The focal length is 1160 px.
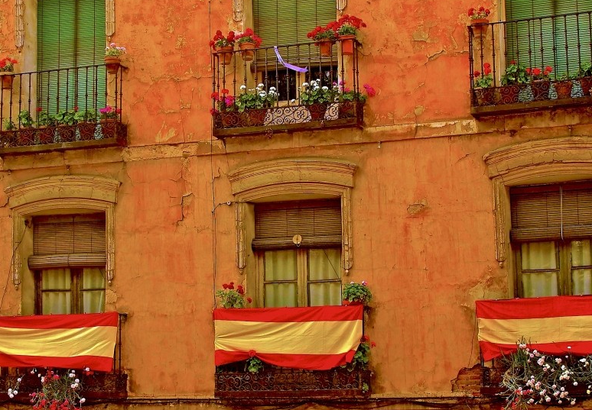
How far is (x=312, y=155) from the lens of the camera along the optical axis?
14153mm

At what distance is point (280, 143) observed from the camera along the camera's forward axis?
46.8 ft

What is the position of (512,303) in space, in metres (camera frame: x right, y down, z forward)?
(2.40, 1.09, 12.79)

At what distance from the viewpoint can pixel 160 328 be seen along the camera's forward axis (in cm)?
1450

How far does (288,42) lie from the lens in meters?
14.7

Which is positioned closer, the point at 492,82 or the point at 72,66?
the point at 492,82

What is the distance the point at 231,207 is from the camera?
14.4 m

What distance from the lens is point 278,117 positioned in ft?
46.2

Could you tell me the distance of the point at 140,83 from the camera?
592 inches

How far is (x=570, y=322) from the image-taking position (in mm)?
12502

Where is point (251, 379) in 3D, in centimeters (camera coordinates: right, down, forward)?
(-53, 206, 1369)

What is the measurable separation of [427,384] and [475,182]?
2.41 metres

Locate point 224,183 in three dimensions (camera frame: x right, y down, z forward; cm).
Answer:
(-89, -27, 1447)

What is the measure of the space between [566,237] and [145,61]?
5811 millimetres

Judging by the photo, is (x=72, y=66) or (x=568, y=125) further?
(x=72, y=66)

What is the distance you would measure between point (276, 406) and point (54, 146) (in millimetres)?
4416

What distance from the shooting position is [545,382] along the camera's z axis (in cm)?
1252

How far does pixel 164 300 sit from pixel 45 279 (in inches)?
77.1

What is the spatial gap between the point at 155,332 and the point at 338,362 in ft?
8.33

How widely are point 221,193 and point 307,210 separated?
3.61 ft
